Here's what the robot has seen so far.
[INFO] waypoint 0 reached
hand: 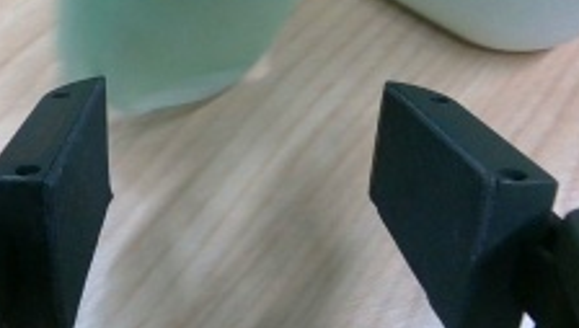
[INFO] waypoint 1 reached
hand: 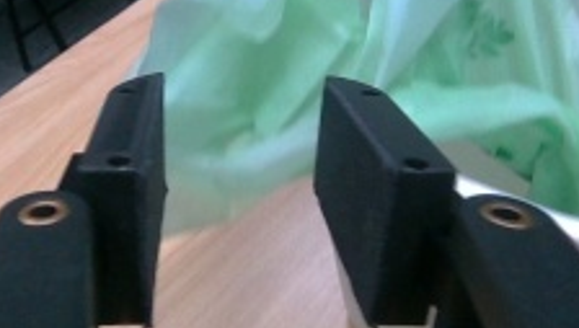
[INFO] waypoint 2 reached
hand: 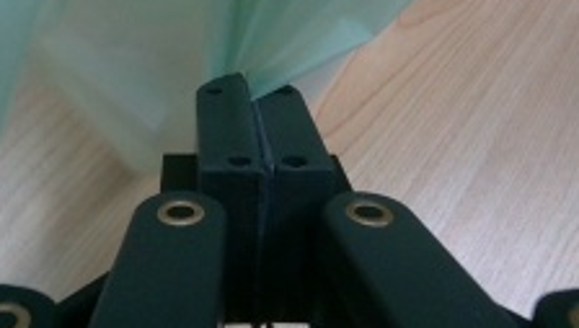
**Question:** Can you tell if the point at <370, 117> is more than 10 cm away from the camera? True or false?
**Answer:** true

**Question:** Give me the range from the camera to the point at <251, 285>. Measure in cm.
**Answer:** 8.6 cm

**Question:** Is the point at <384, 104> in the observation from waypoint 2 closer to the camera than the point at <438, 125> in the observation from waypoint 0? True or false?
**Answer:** false

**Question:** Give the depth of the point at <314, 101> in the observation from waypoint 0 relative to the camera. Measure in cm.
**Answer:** 13.6 cm

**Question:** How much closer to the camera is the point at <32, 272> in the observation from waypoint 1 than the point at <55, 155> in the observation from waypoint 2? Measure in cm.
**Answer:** 9.9 cm

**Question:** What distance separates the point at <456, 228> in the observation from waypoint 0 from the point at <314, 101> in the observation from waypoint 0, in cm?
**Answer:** 6.1 cm

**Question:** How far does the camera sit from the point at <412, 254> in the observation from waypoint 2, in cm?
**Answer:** 7.0 cm

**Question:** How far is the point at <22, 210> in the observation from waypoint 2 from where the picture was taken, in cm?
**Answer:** 14.8 cm

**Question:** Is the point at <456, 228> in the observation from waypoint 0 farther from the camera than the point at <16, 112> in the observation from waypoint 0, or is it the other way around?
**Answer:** the point at <16, 112> in the observation from waypoint 0

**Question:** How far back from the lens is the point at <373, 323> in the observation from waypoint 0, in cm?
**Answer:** 11.6 cm

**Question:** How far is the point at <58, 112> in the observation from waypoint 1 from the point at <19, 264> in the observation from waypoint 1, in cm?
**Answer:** 41.8 cm

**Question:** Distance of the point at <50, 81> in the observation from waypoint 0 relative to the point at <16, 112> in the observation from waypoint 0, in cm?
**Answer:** 1.1 cm

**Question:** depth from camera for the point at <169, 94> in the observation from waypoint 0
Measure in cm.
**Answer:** 12.4 cm

